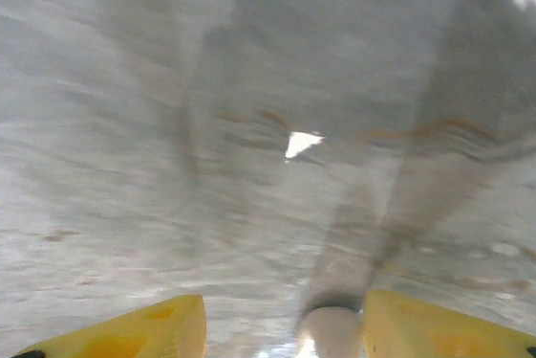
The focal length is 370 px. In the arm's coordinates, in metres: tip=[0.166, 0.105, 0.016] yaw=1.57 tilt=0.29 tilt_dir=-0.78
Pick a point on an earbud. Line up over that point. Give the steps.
Earbud: at (332, 336)
Going straight down, the gripper lands at: (290, 281)
Offset right in the picture ≈ 0.013 m
Offset up in the picture ≈ -0.013 m
Picture right, in the arm's axes = (cos(yaw), sin(yaw)) = (cos(1.57), sin(1.57)) = (0.001, 1.000)
Picture up, in the arm's axes = (-sin(yaw), cos(yaw)) = (-1.000, 0.001)
Move = offset right × picture right + offset up × picture up = 0.013 × (0.001, 1.000) + (-0.013) × (-1.000, 0.001) = (0.013, 0.013) m
Goal = tip + move = (0.166, 0.105) + (0.013, 0.013) = (0.179, 0.118) m
Length of the move = √(0.013² + 0.013²) = 0.018 m
Lined up to begin with (within 0.02 m)? 0.018 < 0.02, so yes
